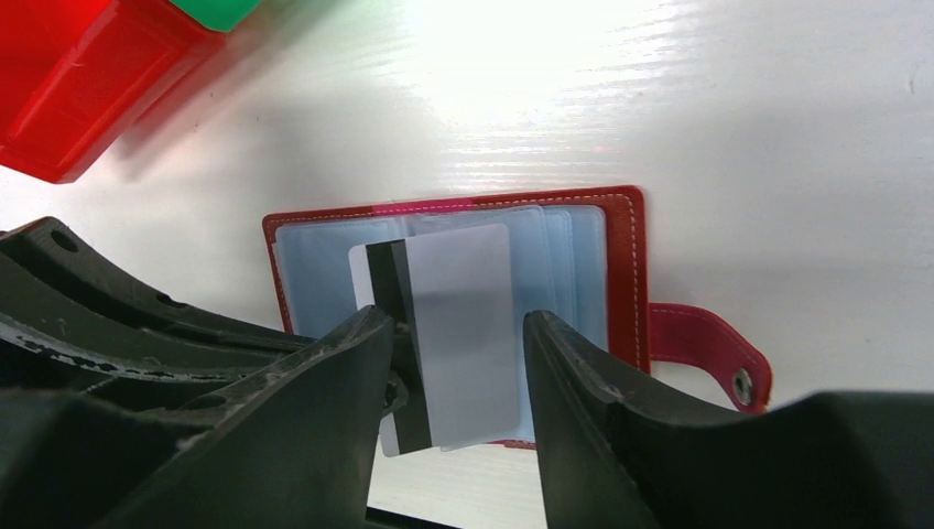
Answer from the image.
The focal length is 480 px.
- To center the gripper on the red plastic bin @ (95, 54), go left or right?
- The red plastic bin @ (95, 54)? left.
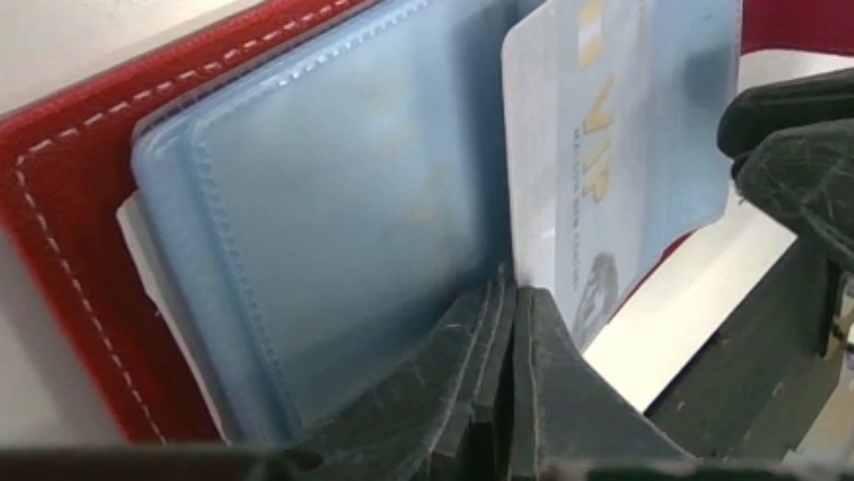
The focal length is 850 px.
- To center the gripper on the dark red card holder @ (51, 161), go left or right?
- The dark red card holder @ (51, 161)? left.
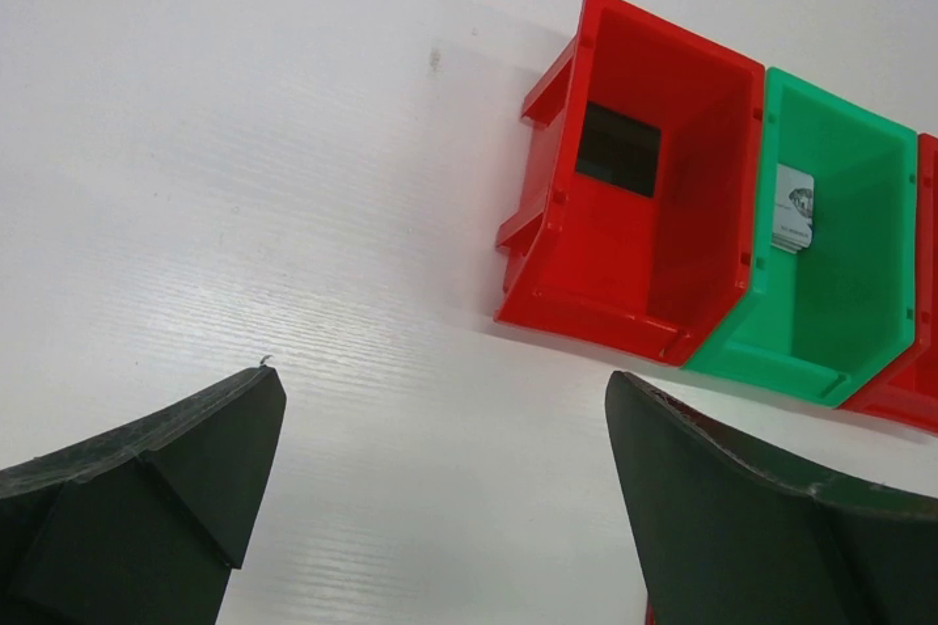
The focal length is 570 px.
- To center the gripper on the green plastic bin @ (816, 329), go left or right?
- The green plastic bin @ (816, 329)? right.
